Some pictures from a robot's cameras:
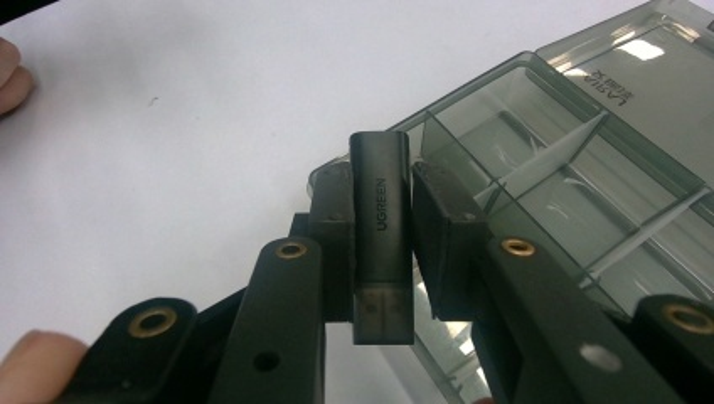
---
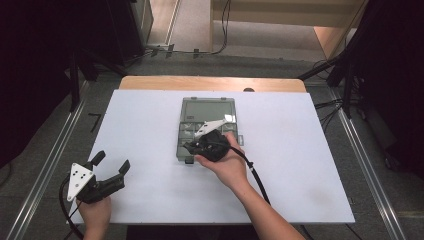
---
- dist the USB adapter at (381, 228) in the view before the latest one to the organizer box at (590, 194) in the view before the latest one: 14.2 centimetres
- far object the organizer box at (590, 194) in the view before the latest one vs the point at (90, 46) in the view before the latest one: the point at (90, 46) in the view before the latest one
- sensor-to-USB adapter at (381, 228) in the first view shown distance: 10.2 centimetres
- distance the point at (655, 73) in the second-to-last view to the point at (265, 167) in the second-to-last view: 24.0 centimetres
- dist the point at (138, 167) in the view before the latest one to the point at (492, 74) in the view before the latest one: 20.4 centimetres
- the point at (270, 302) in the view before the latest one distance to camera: 6.1 centimetres
